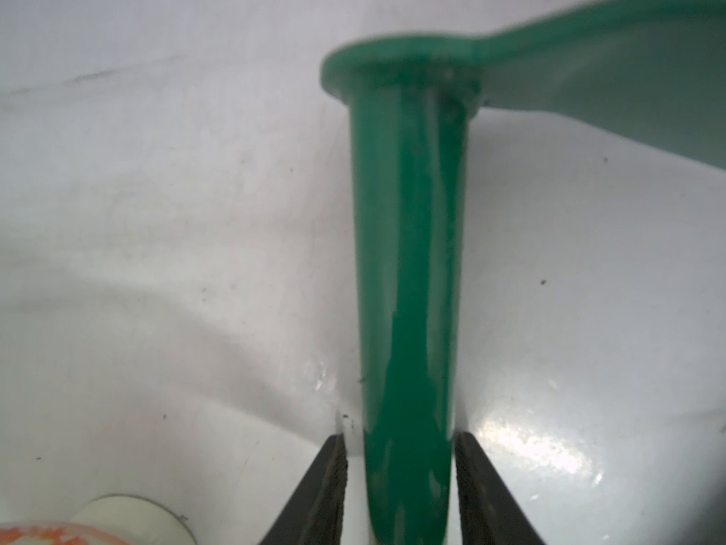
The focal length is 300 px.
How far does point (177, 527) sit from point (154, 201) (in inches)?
4.07

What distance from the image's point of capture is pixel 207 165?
81 mm

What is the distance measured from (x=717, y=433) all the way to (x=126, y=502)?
0.189m

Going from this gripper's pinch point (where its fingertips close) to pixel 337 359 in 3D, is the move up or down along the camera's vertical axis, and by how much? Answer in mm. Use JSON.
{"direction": "up", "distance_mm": 27}

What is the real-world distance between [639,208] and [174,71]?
4.53 inches

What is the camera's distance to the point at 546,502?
0.096 metres

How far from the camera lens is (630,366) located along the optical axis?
0.080m

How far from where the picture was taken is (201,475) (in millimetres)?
110

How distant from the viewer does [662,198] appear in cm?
6.7

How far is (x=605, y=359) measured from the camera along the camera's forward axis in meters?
0.080

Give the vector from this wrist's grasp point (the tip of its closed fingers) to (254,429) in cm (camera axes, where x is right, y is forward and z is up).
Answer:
(-4.2, 0.7, 0.3)

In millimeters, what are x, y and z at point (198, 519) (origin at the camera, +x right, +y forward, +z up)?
(-59, 115, -84)

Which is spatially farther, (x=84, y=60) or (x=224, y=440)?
(x=224, y=440)

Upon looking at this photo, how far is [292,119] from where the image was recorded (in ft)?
0.246

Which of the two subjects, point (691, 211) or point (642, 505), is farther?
point (642, 505)

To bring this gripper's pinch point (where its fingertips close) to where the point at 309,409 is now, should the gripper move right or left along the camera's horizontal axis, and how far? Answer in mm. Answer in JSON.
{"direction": "left", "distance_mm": 24}

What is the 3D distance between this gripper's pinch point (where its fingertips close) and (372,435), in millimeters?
23

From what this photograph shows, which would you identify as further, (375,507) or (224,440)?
(224,440)

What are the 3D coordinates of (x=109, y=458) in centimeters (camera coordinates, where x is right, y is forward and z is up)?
(-8.7, 11.2, -6.0)

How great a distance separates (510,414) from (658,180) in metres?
0.069

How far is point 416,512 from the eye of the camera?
0.259ft

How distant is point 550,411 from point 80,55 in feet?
0.494

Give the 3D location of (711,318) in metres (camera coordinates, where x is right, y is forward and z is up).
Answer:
(0.091, 0.073, -0.011)

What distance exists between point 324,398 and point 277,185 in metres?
0.061

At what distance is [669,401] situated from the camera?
8.1 cm
